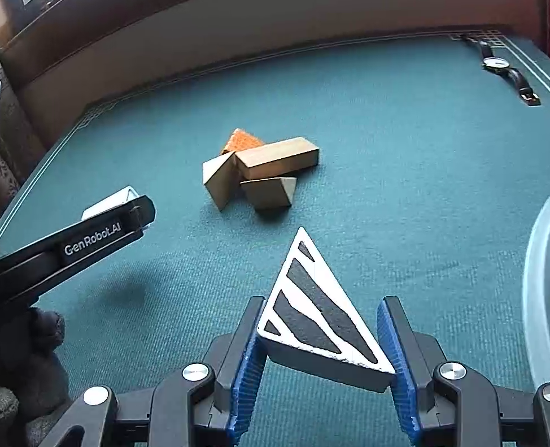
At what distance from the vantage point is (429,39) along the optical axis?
0.388 m

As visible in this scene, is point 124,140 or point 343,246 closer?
point 343,246

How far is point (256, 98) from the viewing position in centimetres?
38.4

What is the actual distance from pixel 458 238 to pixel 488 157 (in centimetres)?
8.5

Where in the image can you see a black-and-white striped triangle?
(320, 318)

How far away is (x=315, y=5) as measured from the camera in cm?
43.2

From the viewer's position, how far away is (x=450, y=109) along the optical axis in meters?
0.270

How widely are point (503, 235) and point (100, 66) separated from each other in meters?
0.659

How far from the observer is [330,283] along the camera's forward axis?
4.35 inches

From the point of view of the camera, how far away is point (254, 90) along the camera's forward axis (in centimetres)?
39.7

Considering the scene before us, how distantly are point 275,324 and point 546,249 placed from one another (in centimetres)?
13.4

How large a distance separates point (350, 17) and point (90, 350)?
509mm

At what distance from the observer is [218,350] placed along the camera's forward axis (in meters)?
0.091

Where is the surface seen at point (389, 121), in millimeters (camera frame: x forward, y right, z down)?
(281, 98, -89)

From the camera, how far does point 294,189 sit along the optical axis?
10.06 inches

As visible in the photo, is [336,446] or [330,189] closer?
[336,446]

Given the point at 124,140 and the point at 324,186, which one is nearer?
the point at 324,186

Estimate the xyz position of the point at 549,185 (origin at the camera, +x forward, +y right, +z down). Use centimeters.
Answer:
(18.4, 18.8, -2.6)
